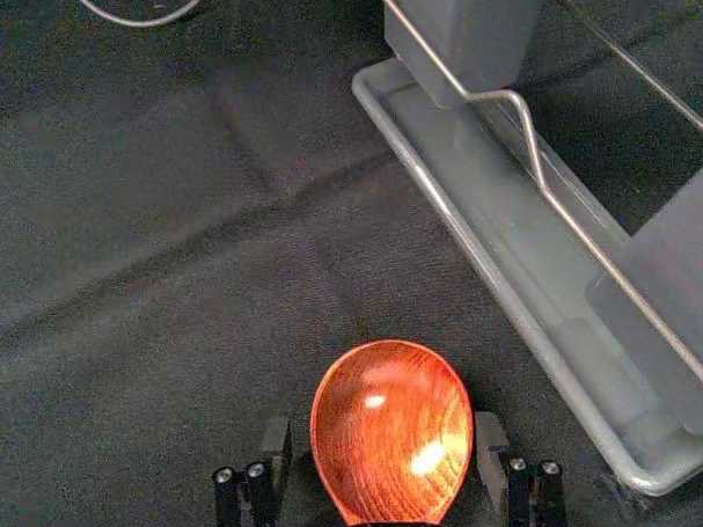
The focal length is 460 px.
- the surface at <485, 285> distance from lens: 214 mm
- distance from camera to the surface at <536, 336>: 196 mm
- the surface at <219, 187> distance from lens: 258 mm
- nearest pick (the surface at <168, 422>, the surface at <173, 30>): the surface at <168, 422>
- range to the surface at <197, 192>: 257 mm
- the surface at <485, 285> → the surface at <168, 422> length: 159 mm
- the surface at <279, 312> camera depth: 224 mm
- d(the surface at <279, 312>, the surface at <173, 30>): 225 mm
